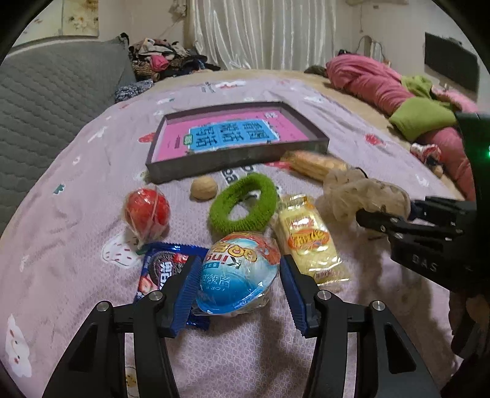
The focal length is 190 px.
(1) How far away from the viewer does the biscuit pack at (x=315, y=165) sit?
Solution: I'd estimate 23 cm.
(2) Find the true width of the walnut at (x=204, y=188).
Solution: My estimate is 4 cm.
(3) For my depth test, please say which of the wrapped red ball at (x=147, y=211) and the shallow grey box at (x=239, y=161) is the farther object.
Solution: Looks like the shallow grey box.
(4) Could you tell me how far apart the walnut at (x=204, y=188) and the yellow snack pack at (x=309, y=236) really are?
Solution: Best guess: 14 cm.
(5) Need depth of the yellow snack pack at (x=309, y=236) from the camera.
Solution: Around 15 cm.
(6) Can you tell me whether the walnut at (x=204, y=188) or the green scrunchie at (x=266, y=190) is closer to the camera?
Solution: It's the green scrunchie.
